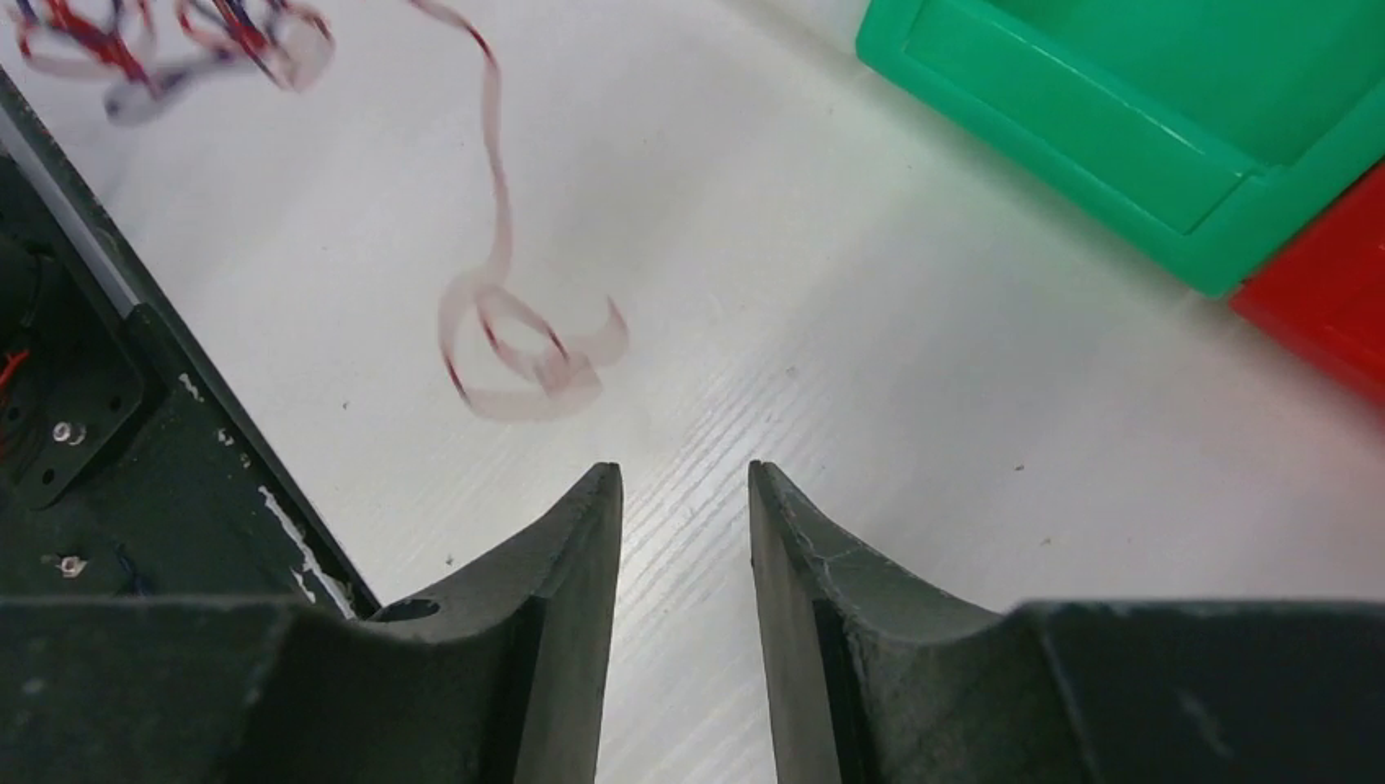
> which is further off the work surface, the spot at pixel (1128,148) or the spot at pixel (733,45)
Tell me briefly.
The spot at pixel (1128,148) is higher.
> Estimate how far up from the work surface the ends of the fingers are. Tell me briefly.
The drop is 0.069m.
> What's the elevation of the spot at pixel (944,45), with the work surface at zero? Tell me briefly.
Its height is 0.039m.
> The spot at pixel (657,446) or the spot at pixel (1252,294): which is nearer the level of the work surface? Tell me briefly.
The spot at pixel (657,446) is lower.
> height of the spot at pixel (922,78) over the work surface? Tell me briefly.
Its height is 0.031m.
